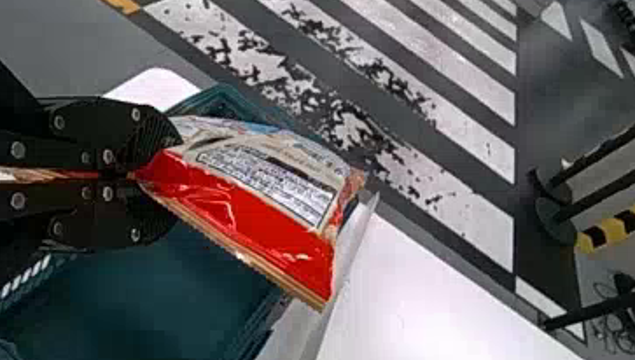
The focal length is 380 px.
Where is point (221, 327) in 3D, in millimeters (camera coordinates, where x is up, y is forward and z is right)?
(-166, 421, -108)

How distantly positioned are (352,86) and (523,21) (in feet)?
13.054

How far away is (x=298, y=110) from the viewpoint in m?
1.886

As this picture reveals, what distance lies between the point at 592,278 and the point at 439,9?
2754 mm

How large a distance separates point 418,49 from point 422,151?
117.3 centimetres

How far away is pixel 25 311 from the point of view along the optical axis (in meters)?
0.349

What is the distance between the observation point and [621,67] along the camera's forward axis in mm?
6033

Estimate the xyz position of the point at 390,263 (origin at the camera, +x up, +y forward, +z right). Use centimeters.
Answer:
(-12.8, 59.2, 11.2)

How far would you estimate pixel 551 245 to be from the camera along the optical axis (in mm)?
2243

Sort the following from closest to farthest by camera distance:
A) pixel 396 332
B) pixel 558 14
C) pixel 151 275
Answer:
pixel 151 275
pixel 396 332
pixel 558 14

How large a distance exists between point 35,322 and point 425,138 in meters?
2.162

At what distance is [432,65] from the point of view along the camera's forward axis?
2924 mm

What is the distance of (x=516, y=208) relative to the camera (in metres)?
2.298

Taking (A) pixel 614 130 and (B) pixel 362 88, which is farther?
(A) pixel 614 130

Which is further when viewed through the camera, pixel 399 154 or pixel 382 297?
pixel 399 154

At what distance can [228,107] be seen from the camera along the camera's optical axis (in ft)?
1.395

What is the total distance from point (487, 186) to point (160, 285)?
2217mm

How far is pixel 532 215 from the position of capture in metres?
2.327

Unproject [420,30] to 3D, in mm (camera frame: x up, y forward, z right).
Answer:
(1265, 3212, 867)

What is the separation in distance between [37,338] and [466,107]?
284.0 cm

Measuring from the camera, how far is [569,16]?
259.26 inches

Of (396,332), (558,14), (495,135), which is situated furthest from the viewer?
(558,14)

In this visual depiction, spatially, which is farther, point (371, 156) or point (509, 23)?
point (509, 23)
